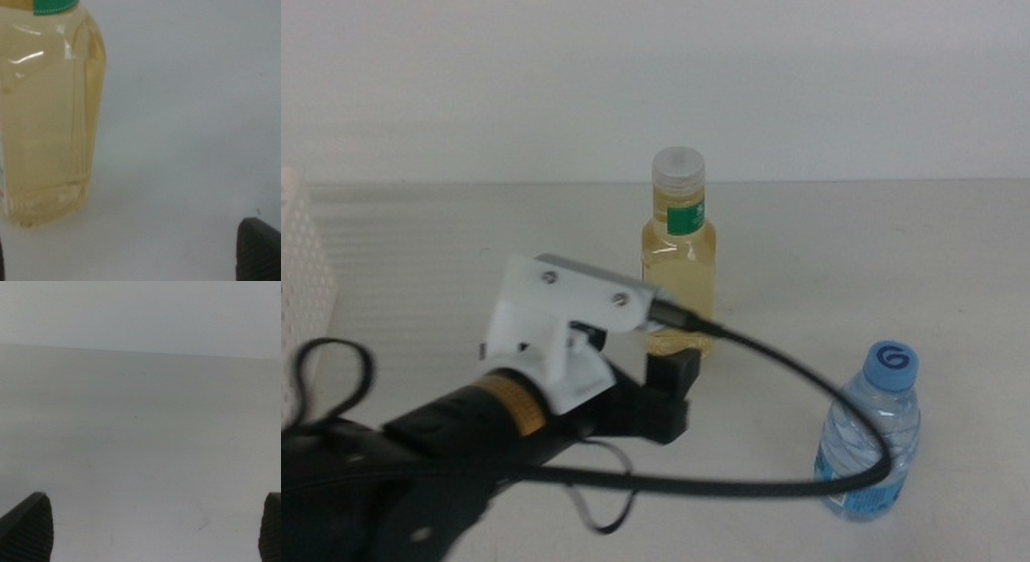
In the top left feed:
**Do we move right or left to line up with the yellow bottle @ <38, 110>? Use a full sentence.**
Relative to the gripper, the yellow bottle @ <38, 110> is on the left.

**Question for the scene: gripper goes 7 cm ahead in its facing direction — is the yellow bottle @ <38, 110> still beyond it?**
yes

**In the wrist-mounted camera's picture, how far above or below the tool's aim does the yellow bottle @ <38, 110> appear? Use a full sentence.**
In the gripper's frame, the yellow bottle @ <38, 110> sits relative to its pointing line, up or down, at 2.3 cm up.

